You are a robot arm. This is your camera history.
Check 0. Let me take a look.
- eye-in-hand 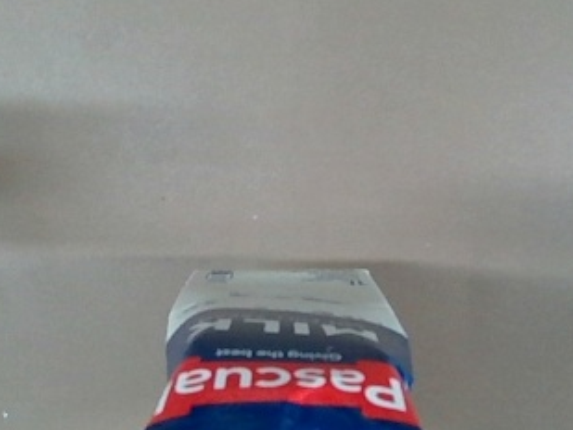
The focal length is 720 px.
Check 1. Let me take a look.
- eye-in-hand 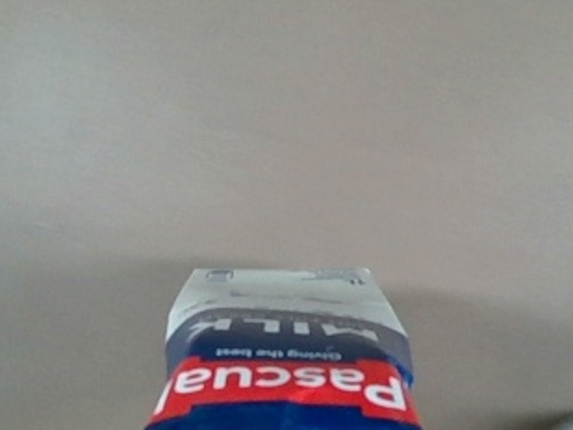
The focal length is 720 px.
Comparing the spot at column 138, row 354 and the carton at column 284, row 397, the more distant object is the spot at column 138, row 354.
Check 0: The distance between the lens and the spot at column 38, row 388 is 39.9 centimeters.
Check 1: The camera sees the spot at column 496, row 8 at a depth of 39.8 centimeters.
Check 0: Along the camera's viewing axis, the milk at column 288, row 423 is 12.3 centimeters out.
